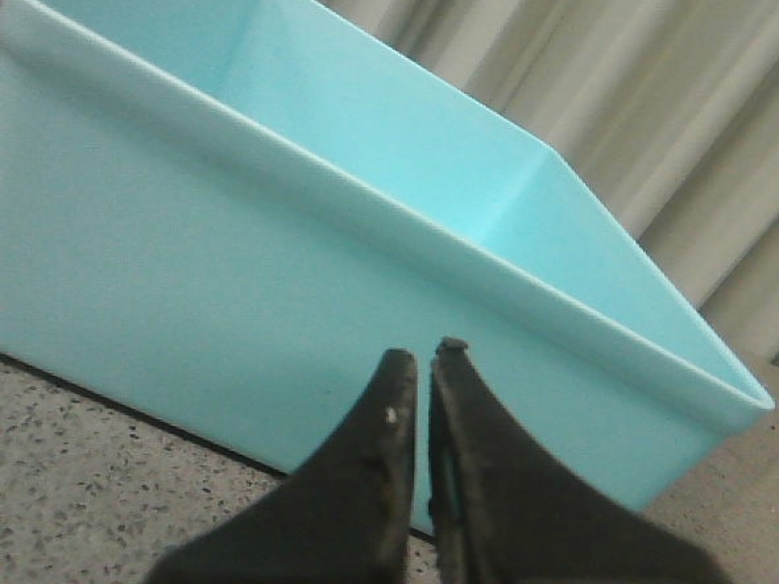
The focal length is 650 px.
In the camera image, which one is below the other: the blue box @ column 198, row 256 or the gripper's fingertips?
In the camera image, the gripper's fingertips are below the blue box @ column 198, row 256.
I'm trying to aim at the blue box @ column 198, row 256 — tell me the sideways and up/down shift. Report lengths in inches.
2.3 in left and 0.3 in up in the end effector's frame.
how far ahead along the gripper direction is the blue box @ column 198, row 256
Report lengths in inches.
Still 2.5 in.
